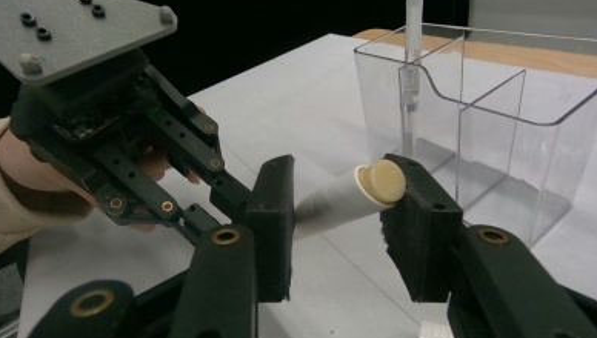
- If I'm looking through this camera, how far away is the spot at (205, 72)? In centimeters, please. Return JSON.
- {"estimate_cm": 103.1}
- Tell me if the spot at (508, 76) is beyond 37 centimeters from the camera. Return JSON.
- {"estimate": false}
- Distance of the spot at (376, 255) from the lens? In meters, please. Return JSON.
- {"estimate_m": 0.207}
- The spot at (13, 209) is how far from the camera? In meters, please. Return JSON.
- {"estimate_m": 0.197}
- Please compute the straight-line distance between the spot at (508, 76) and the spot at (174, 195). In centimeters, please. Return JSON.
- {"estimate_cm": 28.2}
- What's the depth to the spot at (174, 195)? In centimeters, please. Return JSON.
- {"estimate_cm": 31.5}
